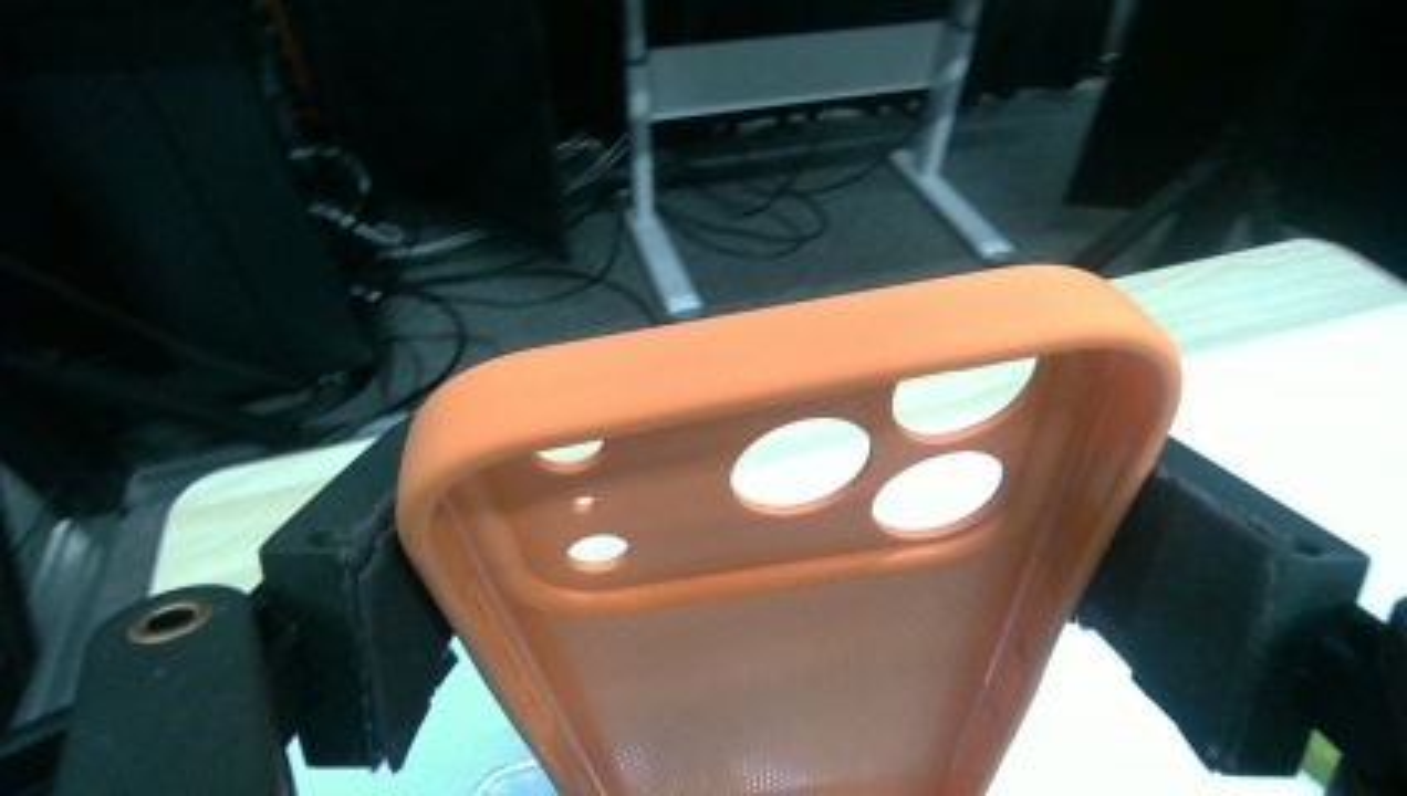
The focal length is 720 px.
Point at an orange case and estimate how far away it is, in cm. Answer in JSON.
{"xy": [798, 651], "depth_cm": 9.5}
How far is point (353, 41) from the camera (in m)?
1.35
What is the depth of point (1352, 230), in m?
1.23
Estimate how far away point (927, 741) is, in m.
0.12
